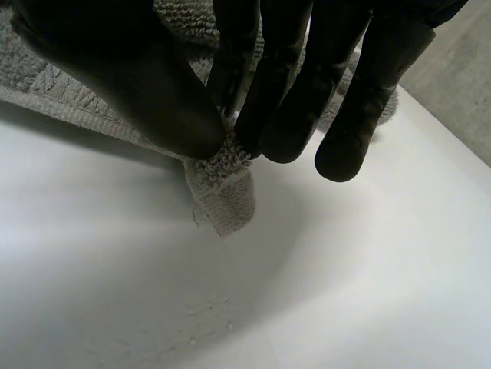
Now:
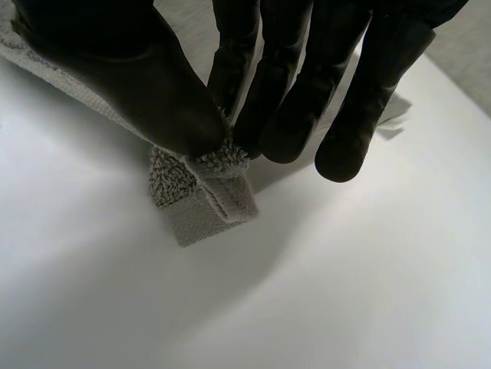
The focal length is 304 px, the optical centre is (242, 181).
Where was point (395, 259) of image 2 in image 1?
out of view
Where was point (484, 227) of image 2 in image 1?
out of view
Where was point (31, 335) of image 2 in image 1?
out of view
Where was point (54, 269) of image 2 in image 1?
out of view
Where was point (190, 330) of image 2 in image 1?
out of view
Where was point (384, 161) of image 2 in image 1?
out of view
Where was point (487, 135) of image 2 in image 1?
out of view
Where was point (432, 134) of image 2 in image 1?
out of view
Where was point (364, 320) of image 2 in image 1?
out of view
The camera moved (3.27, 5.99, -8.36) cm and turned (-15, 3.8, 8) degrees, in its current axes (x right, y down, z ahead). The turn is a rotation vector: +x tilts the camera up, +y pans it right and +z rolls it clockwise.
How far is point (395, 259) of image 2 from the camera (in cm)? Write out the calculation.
Match in image 1: out of view, so can't triangulate
Estimated depth ≈ 20.6 cm
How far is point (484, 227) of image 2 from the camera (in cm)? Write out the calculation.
Match in image 1: out of view, so can't triangulate
Estimated depth ≈ 28.1 cm
